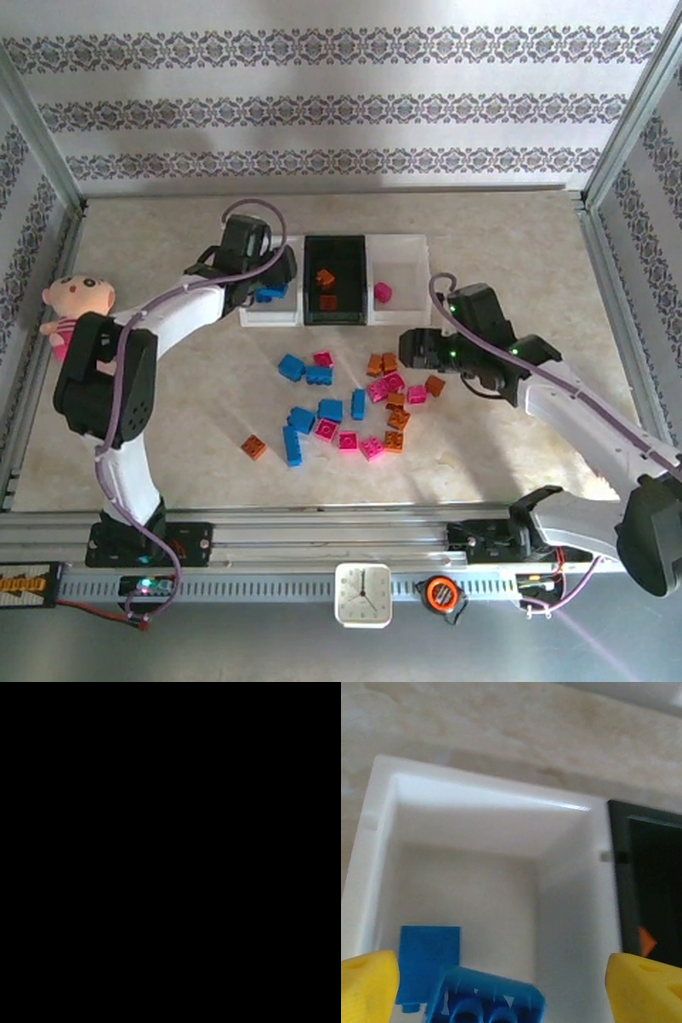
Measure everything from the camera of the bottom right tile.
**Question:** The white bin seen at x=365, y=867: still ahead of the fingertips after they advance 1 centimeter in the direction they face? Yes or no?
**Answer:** Yes

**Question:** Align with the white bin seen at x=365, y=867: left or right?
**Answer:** Left

